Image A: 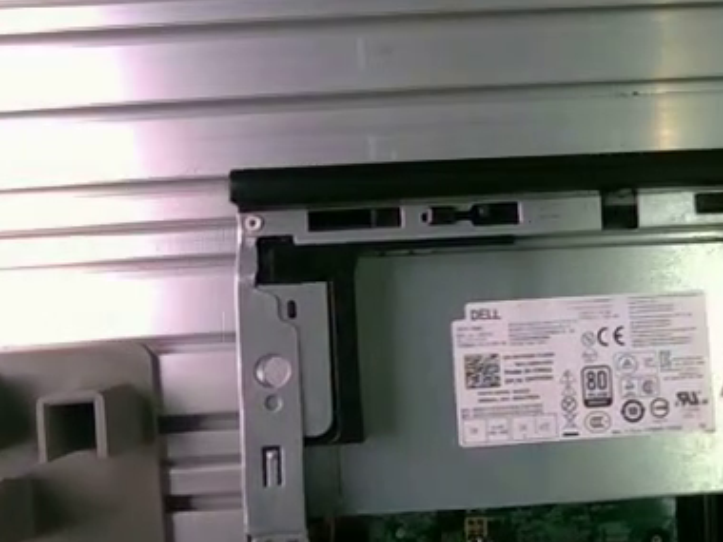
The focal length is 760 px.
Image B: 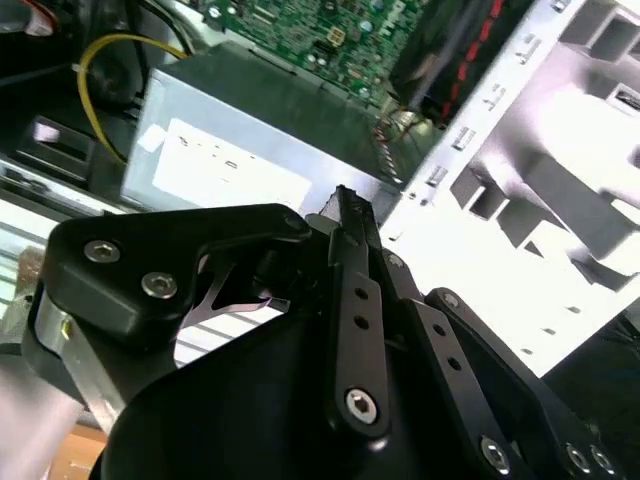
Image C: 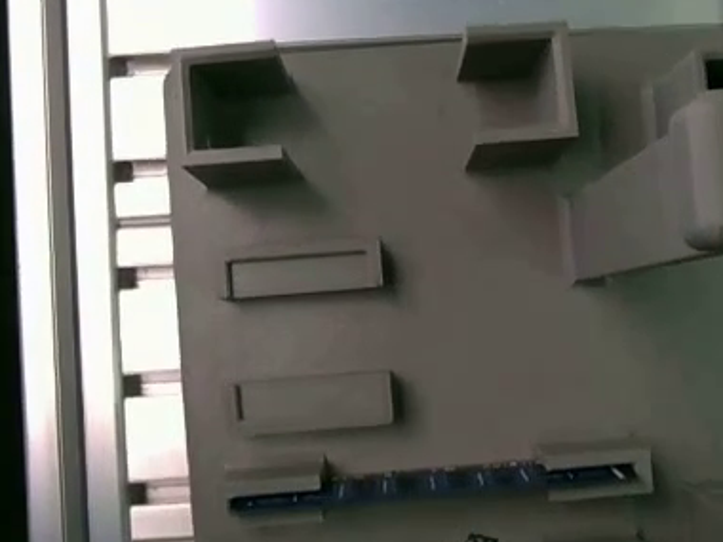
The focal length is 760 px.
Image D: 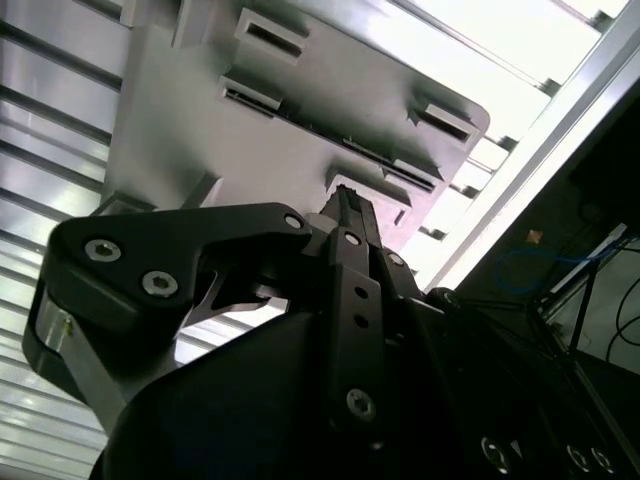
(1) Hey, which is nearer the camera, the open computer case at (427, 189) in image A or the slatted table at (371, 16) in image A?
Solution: Looking at the open computer case at (427, 189) in image A and the slatted table at (371, 16) in image A, the camera sits closer to the open computer case.
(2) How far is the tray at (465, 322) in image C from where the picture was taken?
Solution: The tray at (465, 322) in image C lies at roughly 271 mm from the camera.
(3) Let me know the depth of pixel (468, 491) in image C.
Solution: Pixel (468, 491) in image C has a depth from the camera of 247 mm.
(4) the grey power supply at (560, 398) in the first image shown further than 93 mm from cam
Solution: Yes
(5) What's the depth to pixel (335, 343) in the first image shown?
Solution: The z-distance from the camera to pixel (335, 343) in the first image shown is 212 mm.
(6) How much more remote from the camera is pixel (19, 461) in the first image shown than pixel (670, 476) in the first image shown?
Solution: Measured from the camera, pixel (19, 461) in the first image shown sits behind pixel (670, 476) in the first image shown by 158 mm.
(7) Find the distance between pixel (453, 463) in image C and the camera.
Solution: The z-distance from the camera to pixel (453, 463) in image C is 269 mm.
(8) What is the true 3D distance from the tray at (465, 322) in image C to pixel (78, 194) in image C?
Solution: Measured point to point, the tray at (465, 322) in image C and pixel (78, 194) in image C are 151 mm apart.
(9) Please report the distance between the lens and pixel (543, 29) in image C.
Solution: The distance from the camera to pixel (543, 29) in image C comes out to 237 mm.
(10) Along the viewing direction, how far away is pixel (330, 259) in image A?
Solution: Pixel (330, 259) in image A is at a depth of 215 mm.
